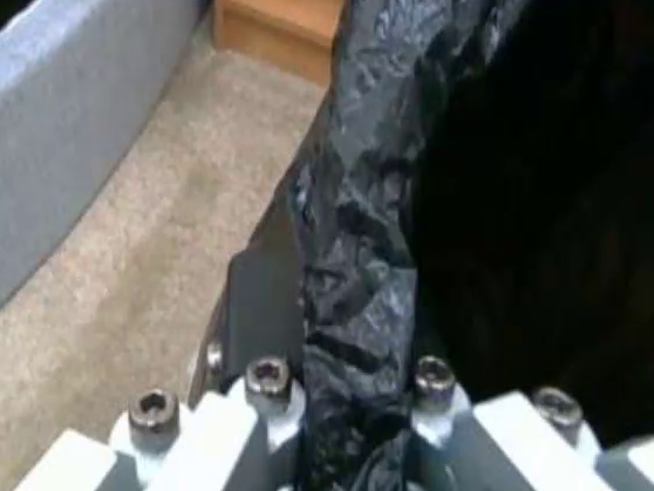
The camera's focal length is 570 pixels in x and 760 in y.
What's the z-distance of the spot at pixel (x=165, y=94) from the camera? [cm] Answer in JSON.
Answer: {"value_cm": 76.4}
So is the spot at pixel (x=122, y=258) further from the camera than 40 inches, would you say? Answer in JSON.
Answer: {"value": false}
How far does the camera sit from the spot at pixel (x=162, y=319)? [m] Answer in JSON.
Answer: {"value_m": 0.569}
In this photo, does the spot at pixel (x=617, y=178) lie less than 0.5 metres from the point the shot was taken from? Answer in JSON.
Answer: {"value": true}
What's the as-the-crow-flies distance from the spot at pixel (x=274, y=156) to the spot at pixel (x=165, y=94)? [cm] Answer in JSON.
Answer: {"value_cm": 17.2}
